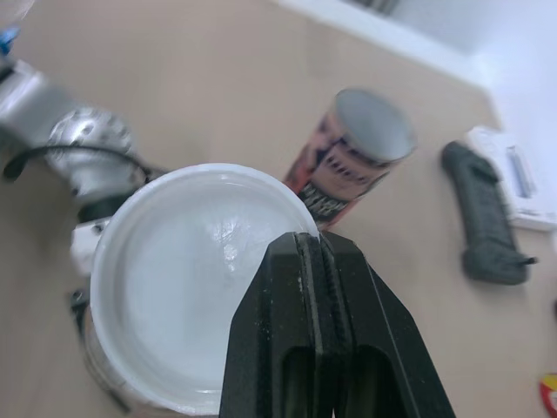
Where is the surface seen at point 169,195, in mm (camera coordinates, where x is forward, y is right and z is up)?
(104, -33, 5)

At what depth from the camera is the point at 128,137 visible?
26.9 centimetres

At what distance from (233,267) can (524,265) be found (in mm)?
452

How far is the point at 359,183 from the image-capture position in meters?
0.263

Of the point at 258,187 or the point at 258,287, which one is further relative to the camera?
the point at 258,187

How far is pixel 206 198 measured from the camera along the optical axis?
4.24 inches

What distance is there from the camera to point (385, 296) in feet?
0.226

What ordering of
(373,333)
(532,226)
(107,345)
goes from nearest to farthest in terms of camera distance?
(373,333), (107,345), (532,226)

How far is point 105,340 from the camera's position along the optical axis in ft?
0.307

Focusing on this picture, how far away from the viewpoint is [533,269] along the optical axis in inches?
18.86

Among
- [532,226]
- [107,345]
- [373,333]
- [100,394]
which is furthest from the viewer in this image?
[532,226]

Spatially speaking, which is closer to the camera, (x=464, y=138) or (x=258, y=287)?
(x=258, y=287)

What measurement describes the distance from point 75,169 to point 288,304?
0.236 meters

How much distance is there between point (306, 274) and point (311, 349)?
0.017 metres

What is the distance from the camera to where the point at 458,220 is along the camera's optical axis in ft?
1.538

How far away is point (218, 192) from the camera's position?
0.353 feet

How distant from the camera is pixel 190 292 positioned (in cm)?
10.6

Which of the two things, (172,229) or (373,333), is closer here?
(373,333)

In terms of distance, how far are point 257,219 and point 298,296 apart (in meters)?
0.048

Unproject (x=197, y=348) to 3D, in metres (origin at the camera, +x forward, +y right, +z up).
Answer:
(0.103, -0.025, -0.041)

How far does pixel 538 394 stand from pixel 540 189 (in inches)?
12.76

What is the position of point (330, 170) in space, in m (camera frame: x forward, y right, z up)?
(0.260, 0.039, 0.031)

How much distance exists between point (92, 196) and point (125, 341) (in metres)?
0.175
